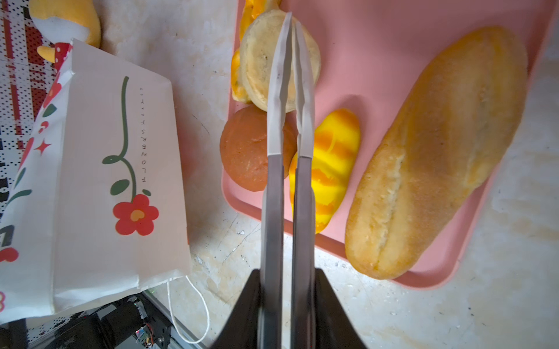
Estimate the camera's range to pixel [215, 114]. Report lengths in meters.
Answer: 0.286 m
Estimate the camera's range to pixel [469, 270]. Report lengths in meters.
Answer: 0.171 m
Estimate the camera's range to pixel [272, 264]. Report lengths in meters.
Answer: 0.081 m
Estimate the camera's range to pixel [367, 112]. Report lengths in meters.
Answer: 0.190 m
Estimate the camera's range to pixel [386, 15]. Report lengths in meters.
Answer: 0.172 m
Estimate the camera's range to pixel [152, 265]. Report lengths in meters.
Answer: 0.196 m
